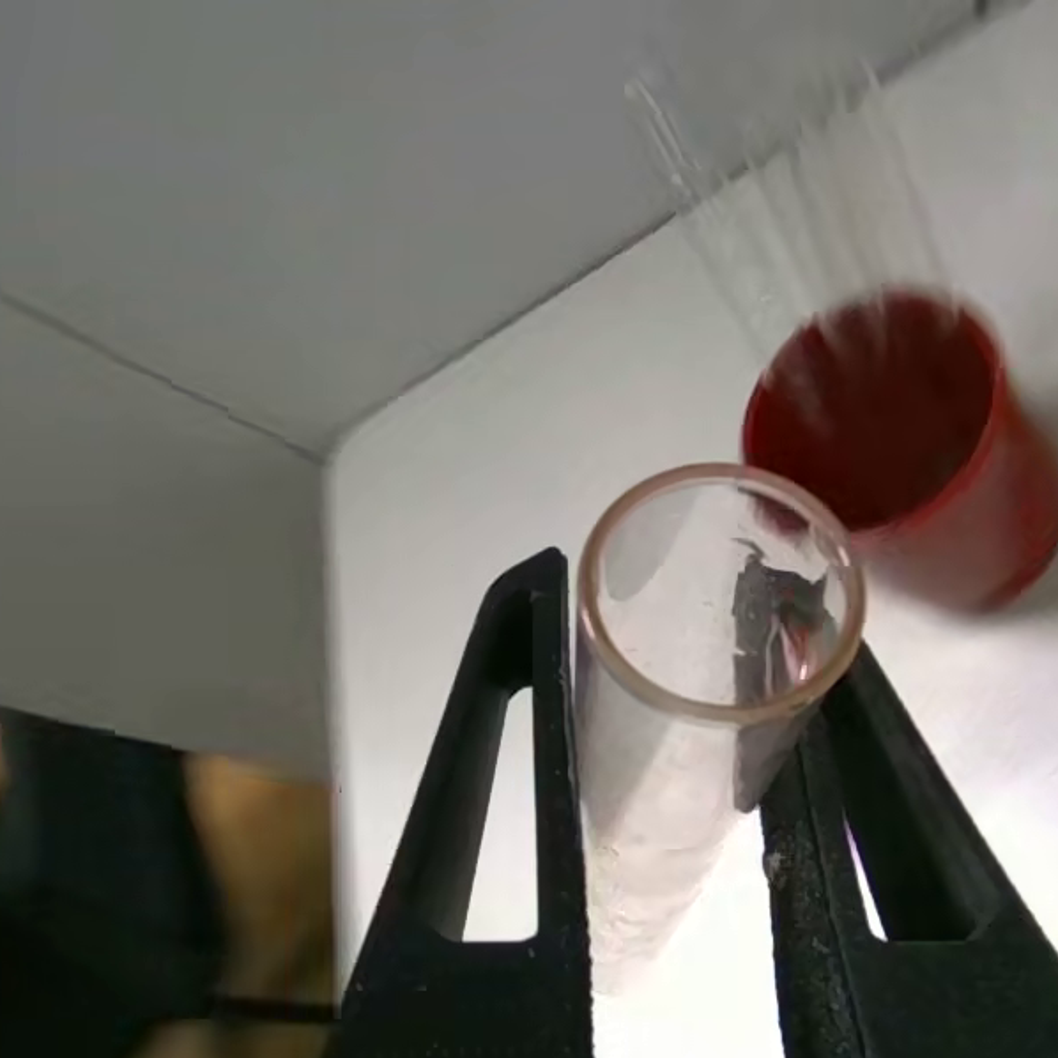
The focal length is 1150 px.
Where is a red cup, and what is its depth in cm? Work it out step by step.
Location: (887, 421)
Edge pixels: (796, 335), (1053, 552)
Apparent size = √((1053 - 796)² + (552 - 335)²) = 336 px
True size ≈ 11.0 cm
Distance = focal length · true size / apparent size = 1150 · 11.0 / 336 = 37.6 cm
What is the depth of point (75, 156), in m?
0.474
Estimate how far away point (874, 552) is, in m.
0.334
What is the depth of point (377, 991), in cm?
7.8
